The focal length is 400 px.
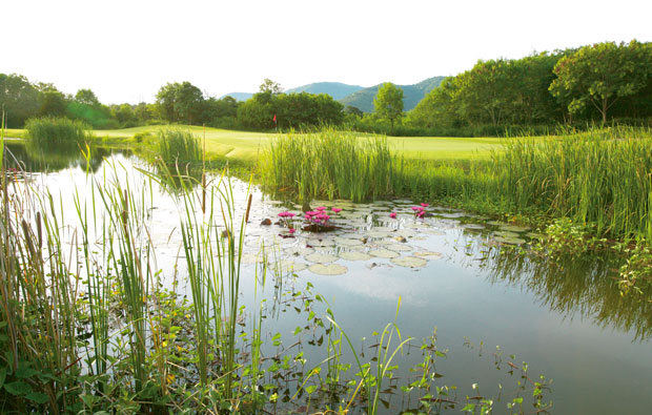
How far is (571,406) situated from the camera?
1.76 meters

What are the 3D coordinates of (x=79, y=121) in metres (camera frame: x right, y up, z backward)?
(-10.06, 3.52, -16.44)

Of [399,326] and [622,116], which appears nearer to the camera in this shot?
[399,326]

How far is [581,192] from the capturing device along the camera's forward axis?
4375 millimetres

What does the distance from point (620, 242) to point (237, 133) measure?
708 inches

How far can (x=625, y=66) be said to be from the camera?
25.9 m

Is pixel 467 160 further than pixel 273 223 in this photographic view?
Yes

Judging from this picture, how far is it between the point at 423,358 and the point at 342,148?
14.6ft

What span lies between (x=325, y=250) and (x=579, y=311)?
2000 millimetres

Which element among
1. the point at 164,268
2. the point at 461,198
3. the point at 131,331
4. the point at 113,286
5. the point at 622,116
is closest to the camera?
the point at 131,331

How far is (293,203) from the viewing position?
5.98 metres

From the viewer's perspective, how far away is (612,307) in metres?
2.79

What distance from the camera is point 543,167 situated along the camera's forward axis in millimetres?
5055

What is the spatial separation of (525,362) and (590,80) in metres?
32.3

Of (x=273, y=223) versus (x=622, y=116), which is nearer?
(x=273, y=223)

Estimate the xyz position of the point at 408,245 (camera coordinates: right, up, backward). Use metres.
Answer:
(0.81, -0.37, -3.95)

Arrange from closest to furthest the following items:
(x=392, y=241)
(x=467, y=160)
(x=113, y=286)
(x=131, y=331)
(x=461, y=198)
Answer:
(x=131, y=331) → (x=113, y=286) → (x=392, y=241) → (x=461, y=198) → (x=467, y=160)

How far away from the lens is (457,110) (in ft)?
120

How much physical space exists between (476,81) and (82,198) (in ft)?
111

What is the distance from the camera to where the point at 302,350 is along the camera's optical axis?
7.00 ft

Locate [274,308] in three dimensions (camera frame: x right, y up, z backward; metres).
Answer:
(-0.33, -0.65, -2.60)

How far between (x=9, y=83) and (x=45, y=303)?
3170 centimetres

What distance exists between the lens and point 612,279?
3227 millimetres
